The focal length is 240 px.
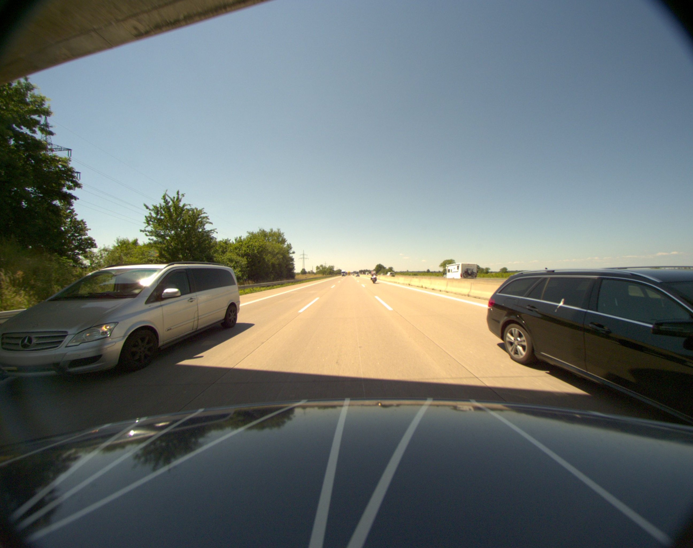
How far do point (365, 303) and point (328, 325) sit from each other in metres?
5.45

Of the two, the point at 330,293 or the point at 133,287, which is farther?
the point at 330,293

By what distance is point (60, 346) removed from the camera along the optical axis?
12.0ft

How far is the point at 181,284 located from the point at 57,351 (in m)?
2.35

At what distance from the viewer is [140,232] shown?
25480mm

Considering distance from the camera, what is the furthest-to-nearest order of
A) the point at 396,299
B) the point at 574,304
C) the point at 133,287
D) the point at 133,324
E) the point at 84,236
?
the point at 84,236 → the point at 396,299 → the point at 133,287 → the point at 574,304 → the point at 133,324

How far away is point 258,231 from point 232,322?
177ft

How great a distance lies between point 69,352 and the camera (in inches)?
145

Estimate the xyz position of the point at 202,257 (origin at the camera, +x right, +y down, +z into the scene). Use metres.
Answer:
(-15.99, -2.07, 26.72)

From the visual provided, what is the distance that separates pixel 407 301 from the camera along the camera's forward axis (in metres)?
13.1

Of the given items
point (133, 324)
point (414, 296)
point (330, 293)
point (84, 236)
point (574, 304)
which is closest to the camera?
point (133, 324)

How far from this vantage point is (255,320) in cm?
901

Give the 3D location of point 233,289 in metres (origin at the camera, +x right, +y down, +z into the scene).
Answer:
(-3.60, 0.42, 7.67)

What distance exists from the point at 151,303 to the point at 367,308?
8.01 m

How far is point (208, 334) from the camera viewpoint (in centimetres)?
624

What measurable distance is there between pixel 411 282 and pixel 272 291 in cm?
1533

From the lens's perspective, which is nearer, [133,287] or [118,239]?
[133,287]

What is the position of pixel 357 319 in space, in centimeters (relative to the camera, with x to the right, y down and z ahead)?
(34, 151, 856)

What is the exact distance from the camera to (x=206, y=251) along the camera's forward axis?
28386mm

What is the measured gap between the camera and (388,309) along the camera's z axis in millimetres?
10709

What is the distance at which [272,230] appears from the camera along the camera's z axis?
59942 millimetres

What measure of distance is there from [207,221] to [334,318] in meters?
27.5

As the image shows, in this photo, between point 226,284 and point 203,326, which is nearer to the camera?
point 203,326
